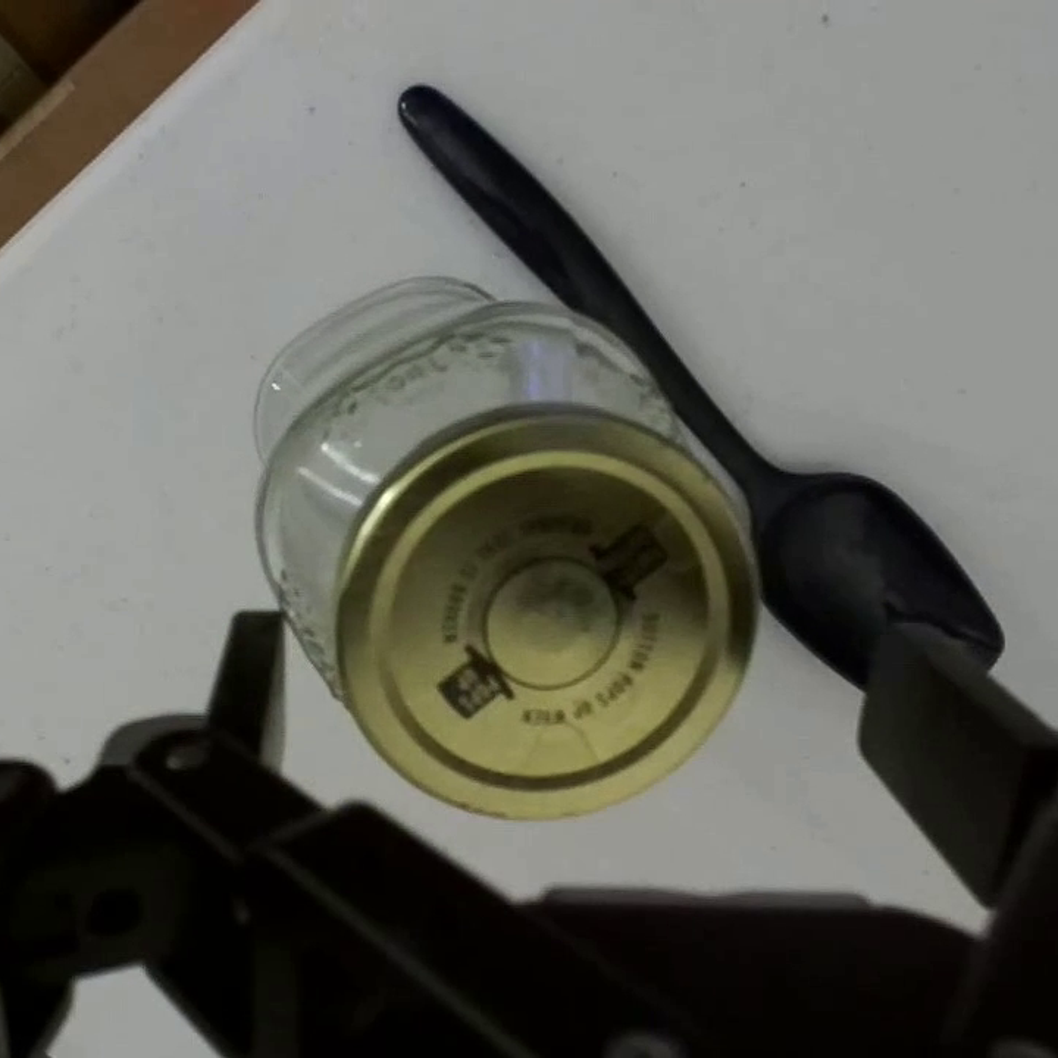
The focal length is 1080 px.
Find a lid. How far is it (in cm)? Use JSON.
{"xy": [545, 614], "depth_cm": 16.5}
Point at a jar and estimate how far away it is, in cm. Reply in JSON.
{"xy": [500, 531], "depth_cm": 16.2}
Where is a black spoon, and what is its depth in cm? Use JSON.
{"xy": [860, 570], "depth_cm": 33.0}
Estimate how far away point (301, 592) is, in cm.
19.0
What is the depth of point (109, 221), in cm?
30.8
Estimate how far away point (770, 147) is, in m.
0.317
